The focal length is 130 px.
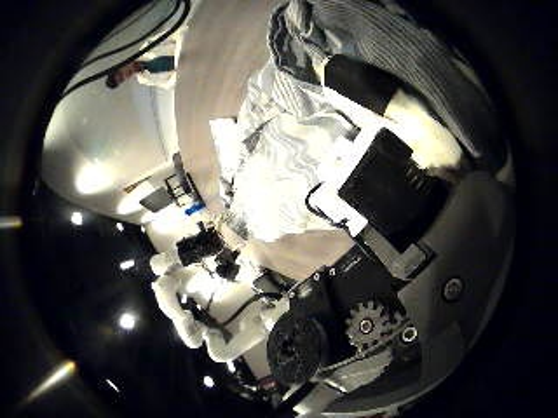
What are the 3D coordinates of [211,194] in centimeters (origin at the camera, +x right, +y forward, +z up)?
(-41.4, 82.5, 7.6)

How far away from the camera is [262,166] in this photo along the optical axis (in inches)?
11.06

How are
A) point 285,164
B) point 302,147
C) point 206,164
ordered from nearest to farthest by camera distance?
point 302,147, point 285,164, point 206,164

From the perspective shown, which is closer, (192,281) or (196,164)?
(196,164)

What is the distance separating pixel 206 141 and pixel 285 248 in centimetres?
51.9

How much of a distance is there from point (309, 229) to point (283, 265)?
1.060 ft

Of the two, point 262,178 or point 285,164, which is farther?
point 262,178

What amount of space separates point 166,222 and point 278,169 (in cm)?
464.3

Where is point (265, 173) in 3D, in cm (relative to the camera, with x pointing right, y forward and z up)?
(-1.8, 28.5, 7.1)

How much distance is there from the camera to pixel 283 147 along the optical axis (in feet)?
0.701

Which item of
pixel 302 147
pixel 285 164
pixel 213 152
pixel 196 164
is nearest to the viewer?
pixel 302 147

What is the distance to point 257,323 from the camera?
0.498 metres

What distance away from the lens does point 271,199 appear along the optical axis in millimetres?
316

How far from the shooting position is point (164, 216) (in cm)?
333.1

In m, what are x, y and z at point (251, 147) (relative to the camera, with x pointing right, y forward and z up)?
(-0.049, 0.273, 0.129)

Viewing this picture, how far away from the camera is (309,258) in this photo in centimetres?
35.6

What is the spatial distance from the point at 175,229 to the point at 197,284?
222.8 cm

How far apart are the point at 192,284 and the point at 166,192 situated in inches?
135.40

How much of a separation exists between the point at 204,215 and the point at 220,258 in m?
0.973

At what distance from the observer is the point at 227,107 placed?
274 millimetres

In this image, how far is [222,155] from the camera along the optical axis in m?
0.385

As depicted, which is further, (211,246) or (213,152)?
(213,152)

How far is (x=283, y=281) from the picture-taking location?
6.106 feet
